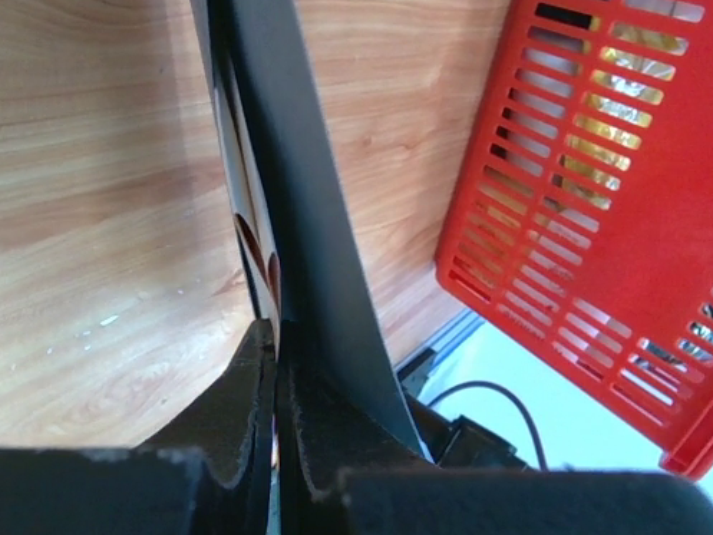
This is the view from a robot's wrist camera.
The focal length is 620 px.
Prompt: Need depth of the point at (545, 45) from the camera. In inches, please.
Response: 16.3 in

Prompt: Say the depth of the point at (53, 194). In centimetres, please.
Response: 18.6 cm

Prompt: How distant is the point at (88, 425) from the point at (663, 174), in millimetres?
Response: 356 mm

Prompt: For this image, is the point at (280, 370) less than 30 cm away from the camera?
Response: yes

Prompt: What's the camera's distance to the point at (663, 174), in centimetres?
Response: 40.0 cm

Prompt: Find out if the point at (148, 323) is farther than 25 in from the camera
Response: no

